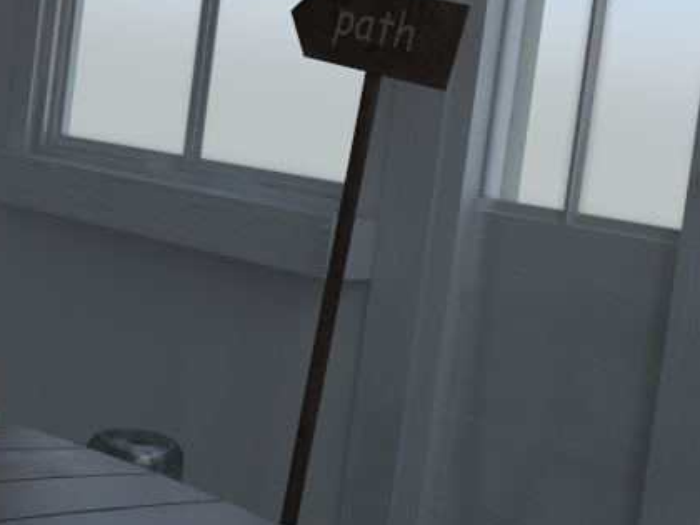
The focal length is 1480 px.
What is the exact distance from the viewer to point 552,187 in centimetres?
306

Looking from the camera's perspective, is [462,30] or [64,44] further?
[64,44]

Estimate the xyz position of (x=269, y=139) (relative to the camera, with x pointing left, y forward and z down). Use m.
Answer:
(0.20, 3.63, -0.30)

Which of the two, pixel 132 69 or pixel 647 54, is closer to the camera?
pixel 647 54

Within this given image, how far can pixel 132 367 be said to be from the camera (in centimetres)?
388

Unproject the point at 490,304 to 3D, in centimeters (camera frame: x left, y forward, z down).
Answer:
(-30, 314, 9)

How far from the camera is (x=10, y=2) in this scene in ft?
14.1

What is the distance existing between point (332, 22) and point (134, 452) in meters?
0.99

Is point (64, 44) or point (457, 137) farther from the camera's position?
point (64, 44)

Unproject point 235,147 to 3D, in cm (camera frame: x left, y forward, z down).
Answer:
(29, 371, -29)

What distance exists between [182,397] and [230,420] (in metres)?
0.19

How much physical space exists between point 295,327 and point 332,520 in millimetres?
451

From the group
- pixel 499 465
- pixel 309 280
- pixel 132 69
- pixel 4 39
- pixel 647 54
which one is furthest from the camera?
pixel 4 39

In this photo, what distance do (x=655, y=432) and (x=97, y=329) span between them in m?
1.72

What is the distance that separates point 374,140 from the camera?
10.8 feet

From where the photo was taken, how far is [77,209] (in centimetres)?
378

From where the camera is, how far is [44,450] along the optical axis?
2102mm

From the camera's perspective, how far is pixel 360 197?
3.32 meters

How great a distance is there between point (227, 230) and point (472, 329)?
621mm

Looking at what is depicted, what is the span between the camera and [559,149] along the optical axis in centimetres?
305

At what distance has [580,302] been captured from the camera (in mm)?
2991

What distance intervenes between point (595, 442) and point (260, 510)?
3.07 feet

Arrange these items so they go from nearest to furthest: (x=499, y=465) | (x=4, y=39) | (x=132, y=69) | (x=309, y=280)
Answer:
(x=499, y=465), (x=309, y=280), (x=132, y=69), (x=4, y=39)
